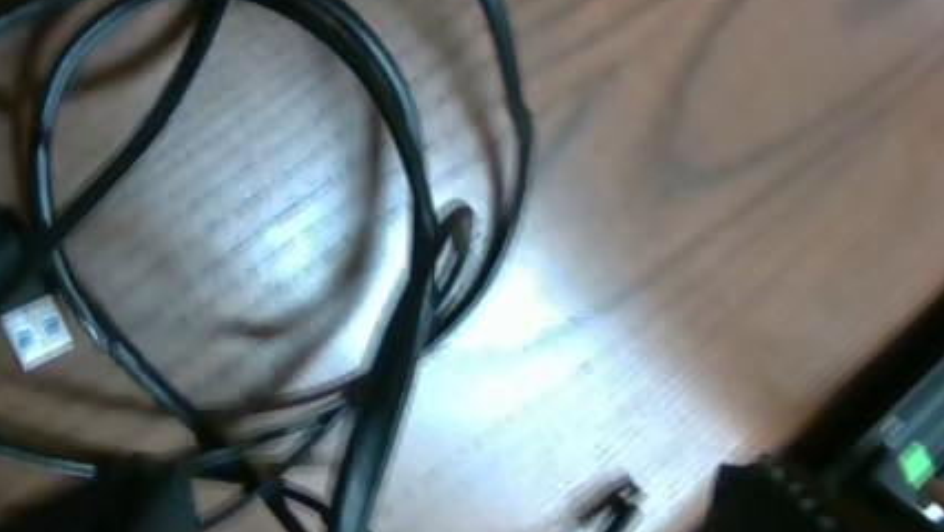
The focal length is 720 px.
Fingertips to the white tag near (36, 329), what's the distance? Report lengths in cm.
12.1 centimeters.
